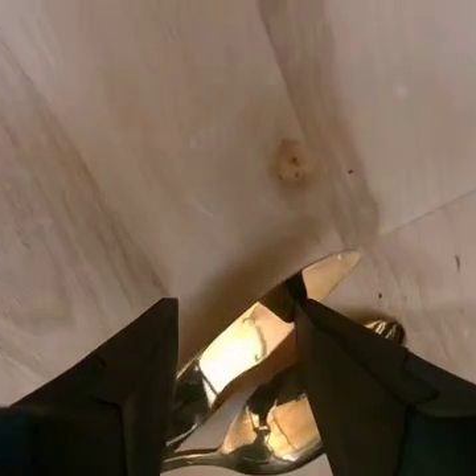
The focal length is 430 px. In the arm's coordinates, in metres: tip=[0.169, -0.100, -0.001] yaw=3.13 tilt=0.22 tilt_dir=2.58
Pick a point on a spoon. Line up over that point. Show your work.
Spoon: pixel (271, 444)
Spot straight below the gripper: (237, 300)
Gap right in the picture: about 0.011 m
Gap up in the picture: about -0.053 m
Picture right, in the arm's axes = (cos(yaw), sin(yaw)) = (cos(3.13), sin(3.13)) = (-1.000, 0.012)
Picture up, in the arm's axes = (-sin(yaw), cos(yaw)) = (-0.012, -1.000)
Move = gap right * picture right + gap up * picture up = 0.011 * (-1.000, 0.012) + (-0.053) * (-0.012, -1.000) = (-0.010, 0.053) m
Goal = tip + move = (0.169, -0.100) + (-0.010, 0.053) = (0.159, -0.047) m
Length of the move = sqrt((-0.010)^2 + 0.053^2) = 0.054 m
Lined up before the move (within 0.02 m)? 0.054 >= 0.02, so no
